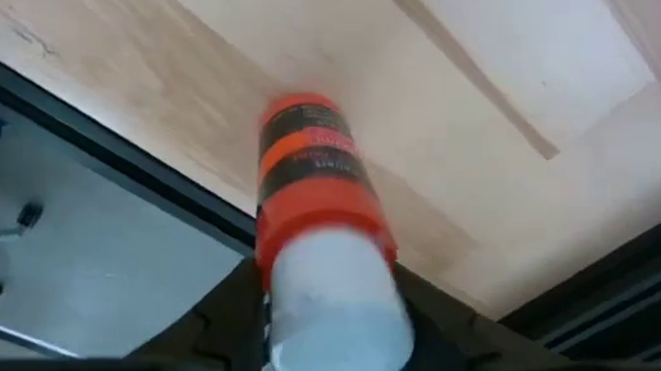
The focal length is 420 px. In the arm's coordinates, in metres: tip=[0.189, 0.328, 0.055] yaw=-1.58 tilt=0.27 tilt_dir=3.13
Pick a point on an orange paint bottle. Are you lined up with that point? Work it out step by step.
Orange paint bottle: pixel (315, 204)
Going straight down, the gripper lands at: (312, 155)
Offset right in the image: about -0.004 m
Offset up in the image: about 0.028 m (measured parallel to the ground, though from here the point appears below the landing spot)
Image right, in the arm's axes = (cos(yaw), sin(yaw)) = (cos(-1.58), sin(-1.58)) = (-0.009, -1.000)
Image up, in the arm's axes = (-sin(yaw), cos(yaw)) = (1.000, -0.009)
Move = offset right * image right + offset up * image up = -0.004 * (-0.009, -1.000) + 0.028 * (1.000, -0.009) = (0.028, 0.004) m
Goal = tip + move = (0.189, 0.328) + (0.028, 0.004) = (0.217, 0.332) m
Length of the move = sqrt(0.028^2 + 0.004^2) = 0.028 m
Lined up (within 0.02 m)? 0.028 >= 0.02, so no
